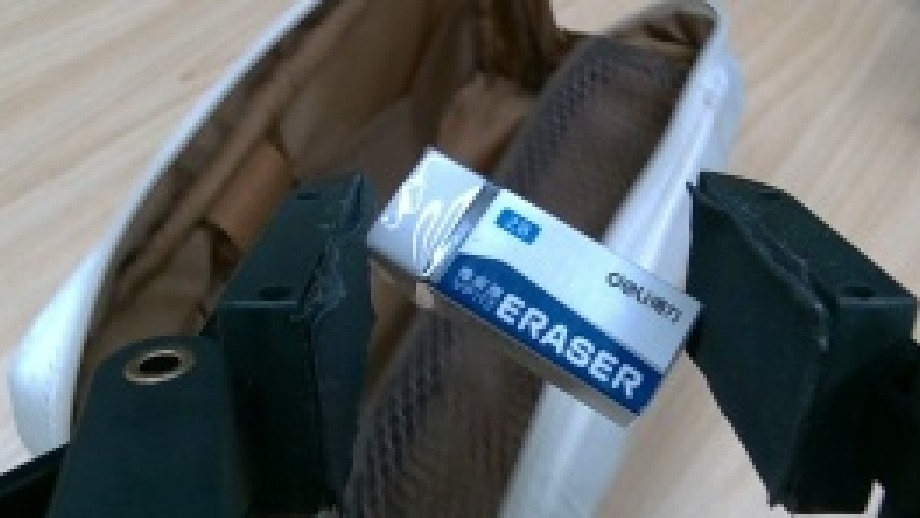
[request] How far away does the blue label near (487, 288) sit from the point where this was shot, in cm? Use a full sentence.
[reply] The camera is separated from the blue label near (487, 288) by 8.7 centimetres.
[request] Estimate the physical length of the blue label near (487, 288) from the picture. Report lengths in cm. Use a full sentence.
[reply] From one end to the other, the blue label near (487, 288) is roughly 2.7 centimetres.
